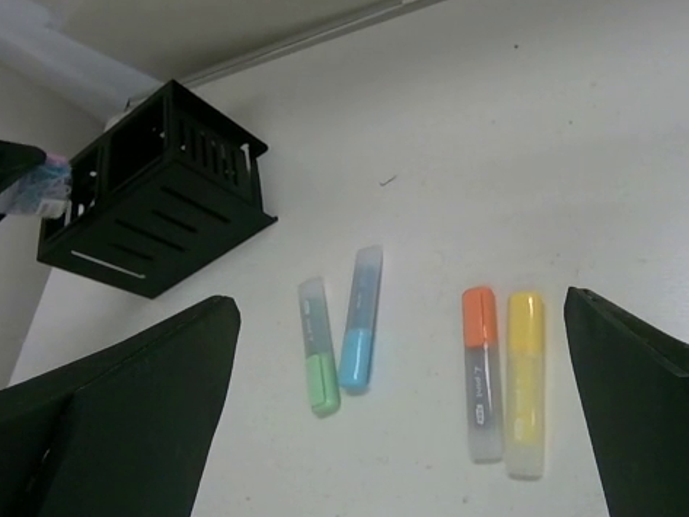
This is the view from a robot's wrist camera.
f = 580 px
> For moving the black organizer located at (166, 195) to the green marker located at (316, 326), state the direction in the image: up or down. Answer in JSON.
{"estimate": "down"}
> Does the black organizer located at (166, 195) span less than 40 cm in width? Answer in JSON.
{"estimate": true}
> Moving the black organizer located at (166, 195) toward the light blue marker located at (364, 290): up or down, as seen in the picture? Answer in JSON.
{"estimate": "down"}
> Is the light blue marker located at (364, 290) positioned on the right or on the left of the black organizer located at (166, 195), as seen in the image? Answer in JSON.
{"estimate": "right"}
> Compared with the black organizer located at (166, 195), is the green marker located at (316, 326) on the right or the left in the picture? Answer in JSON.
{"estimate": "right"}
